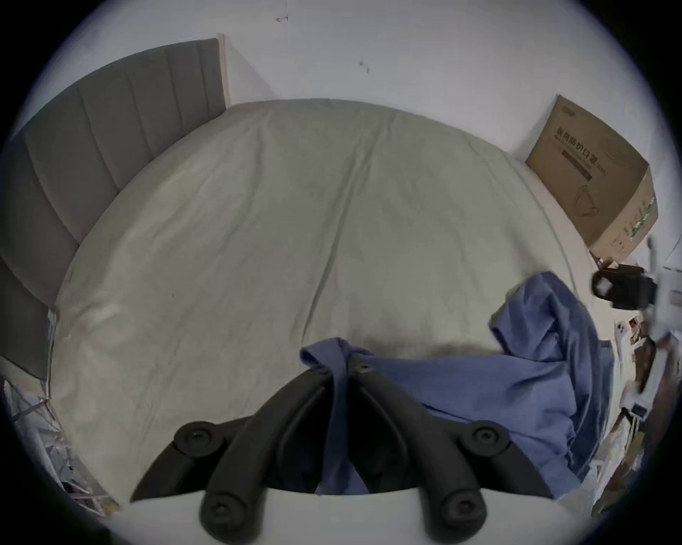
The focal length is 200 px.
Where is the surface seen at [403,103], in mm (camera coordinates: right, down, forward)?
(254, -698, 607)

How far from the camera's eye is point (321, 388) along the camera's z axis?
77mm

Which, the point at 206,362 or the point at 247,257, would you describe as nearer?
the point at 206,362

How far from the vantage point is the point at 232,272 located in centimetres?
17.6

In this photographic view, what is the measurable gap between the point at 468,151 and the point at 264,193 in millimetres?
581

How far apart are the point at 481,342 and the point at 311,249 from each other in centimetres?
19.6

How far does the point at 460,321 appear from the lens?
172 mm

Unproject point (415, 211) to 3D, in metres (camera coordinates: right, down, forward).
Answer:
(0.099, -0.083, 0.249)

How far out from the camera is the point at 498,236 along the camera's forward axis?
0.249 metres

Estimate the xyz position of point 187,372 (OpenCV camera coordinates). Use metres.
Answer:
(-0.128, 0.083, 0.122)

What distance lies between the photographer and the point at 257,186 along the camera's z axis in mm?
247

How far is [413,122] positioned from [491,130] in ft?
1.608

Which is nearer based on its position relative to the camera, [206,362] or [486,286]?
[206,362]

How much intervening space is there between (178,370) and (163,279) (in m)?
0.101

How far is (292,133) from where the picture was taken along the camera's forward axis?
36.1 cm

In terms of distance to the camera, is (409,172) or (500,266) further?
(409,172)

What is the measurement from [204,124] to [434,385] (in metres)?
0.881

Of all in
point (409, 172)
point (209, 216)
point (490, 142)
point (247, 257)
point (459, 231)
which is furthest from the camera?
point (490, 142)

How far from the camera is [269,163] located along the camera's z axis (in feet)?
0.924

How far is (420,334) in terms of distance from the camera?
163mm

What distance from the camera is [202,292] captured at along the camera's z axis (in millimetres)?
161

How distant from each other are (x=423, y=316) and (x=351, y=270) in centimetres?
8.0

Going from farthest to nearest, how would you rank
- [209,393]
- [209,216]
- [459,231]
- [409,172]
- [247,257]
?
[409,172], [459,231], [209,216], [247,257], [209,393]
